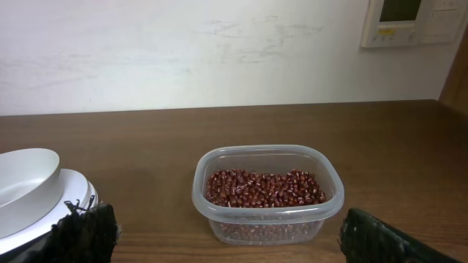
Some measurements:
**Question:** How far do the arm's fingertips sit from the white bowl seen at 20,211?
**Answer:** 261 mm

